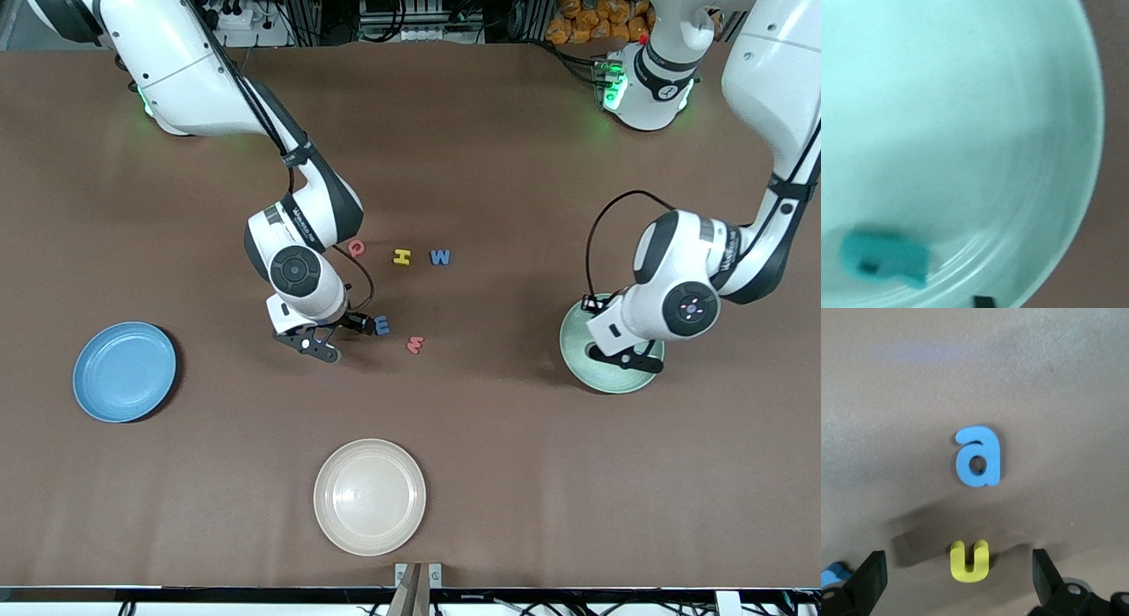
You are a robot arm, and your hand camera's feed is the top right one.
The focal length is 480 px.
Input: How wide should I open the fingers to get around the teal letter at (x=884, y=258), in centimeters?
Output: About 1.9 cm.
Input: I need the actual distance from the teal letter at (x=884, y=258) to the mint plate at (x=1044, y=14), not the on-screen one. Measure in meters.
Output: About 0.105 m.
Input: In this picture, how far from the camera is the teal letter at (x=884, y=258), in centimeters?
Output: Roughly 18.4 cm from the viewpoint.
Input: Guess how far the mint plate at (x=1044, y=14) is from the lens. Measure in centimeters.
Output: It's 14.1 cm away.
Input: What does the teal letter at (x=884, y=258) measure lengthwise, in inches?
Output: Roughly 1.4 in at its longest.
